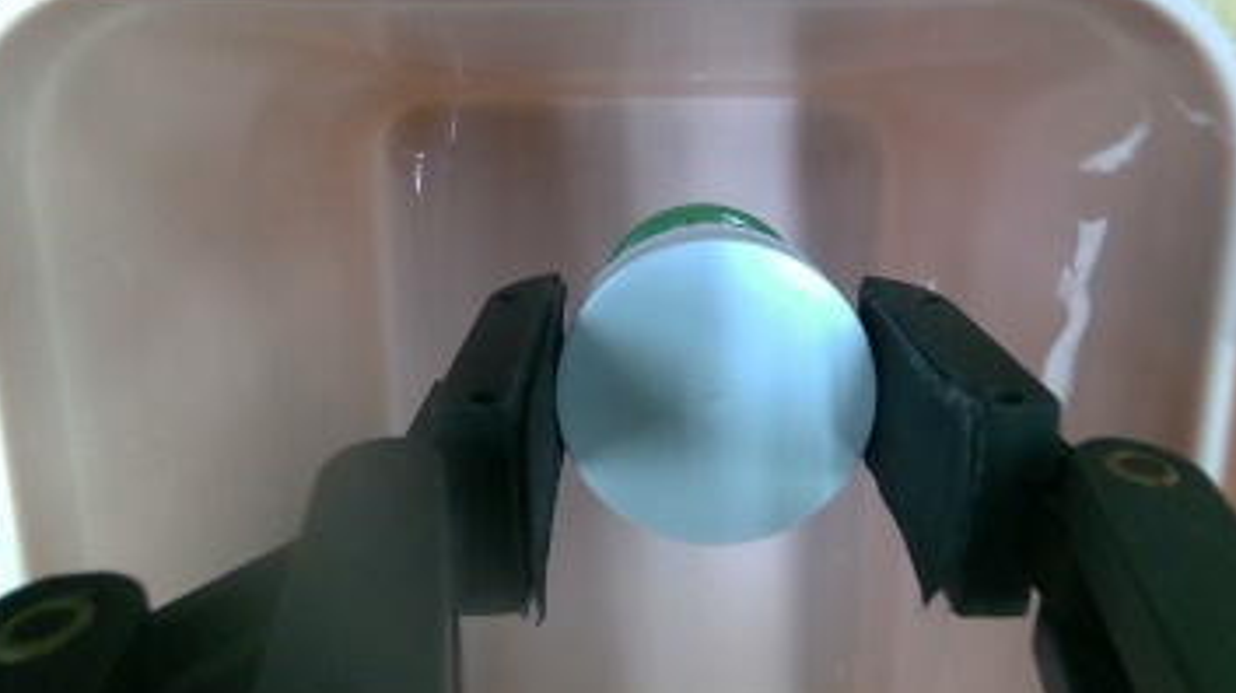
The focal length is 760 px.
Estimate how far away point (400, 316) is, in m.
0.23
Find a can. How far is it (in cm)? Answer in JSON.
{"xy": [719, 400], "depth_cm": 9.0}
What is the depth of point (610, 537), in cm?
23.5
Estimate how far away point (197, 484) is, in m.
0.14
